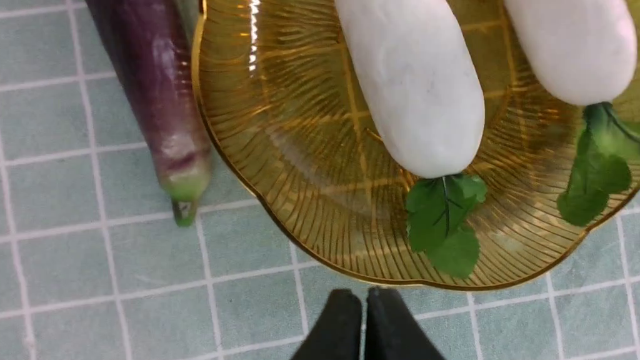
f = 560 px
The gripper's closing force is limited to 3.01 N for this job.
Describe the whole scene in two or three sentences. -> A clear amber dish with a ribbed, scalloped rim sits on a pale grey-green surface marked with a grid of white lines. Two white, rounded vegetable-like objects with green leaves are in the dish, and a long dark purple eggplant lies to its left. Dark gripper fingers are visible at the bottom of the view.
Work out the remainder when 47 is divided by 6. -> The remainder is 5
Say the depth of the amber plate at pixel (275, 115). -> ~31.5 cm
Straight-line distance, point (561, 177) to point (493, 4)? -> ~10.8 cm
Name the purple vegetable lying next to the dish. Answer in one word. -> Eggplant
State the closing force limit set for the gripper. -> 3.01 N
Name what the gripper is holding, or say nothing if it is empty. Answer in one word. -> Nothing
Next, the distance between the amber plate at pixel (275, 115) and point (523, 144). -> ~14.3 cm
